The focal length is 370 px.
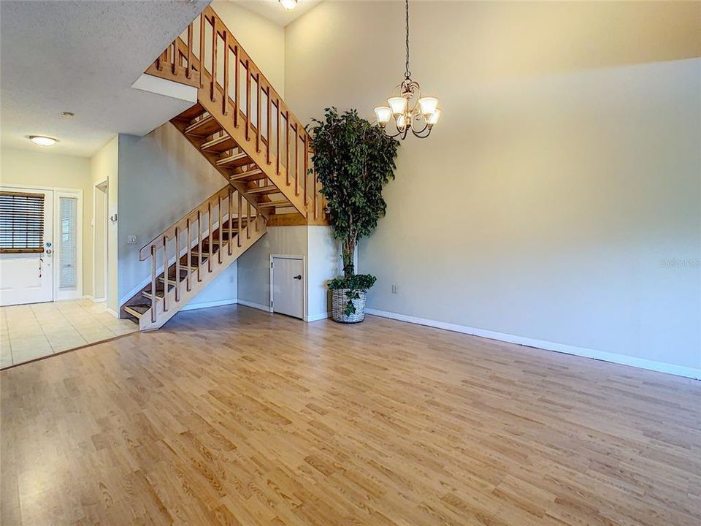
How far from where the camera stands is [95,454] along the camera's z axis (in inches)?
84.6

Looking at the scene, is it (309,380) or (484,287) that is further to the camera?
(484,287)

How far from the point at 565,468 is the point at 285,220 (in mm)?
4545

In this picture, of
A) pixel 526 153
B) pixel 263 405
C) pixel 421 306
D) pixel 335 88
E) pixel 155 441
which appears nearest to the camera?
pixel 155 441

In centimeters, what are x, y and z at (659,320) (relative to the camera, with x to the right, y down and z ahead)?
(289, 54, 351)

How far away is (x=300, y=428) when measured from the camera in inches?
96.7

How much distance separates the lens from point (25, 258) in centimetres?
651

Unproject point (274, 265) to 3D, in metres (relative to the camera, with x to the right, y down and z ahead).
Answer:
(-1.21, 0.04, 6.00)

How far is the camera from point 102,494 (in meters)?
1.82

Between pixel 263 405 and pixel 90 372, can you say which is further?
pixel 90 372

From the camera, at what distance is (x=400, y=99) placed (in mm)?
3769

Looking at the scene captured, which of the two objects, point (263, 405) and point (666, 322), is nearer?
point (263, 405)

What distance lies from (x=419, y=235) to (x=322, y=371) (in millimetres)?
2595

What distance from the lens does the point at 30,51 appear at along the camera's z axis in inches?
115

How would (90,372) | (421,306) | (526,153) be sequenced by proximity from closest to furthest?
(90,372) < (526,153) < (421,306)

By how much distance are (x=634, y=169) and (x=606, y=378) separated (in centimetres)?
199

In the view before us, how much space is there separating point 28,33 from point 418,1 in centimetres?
450

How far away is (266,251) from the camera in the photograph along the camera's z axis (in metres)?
6.23

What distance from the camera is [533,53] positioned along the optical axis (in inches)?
164

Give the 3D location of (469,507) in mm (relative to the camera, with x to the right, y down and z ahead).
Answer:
(559, 1145, 1756)

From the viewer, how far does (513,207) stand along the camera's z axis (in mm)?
4377

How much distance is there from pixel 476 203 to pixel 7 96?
5.28 metres

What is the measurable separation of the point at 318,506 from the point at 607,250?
3.62m
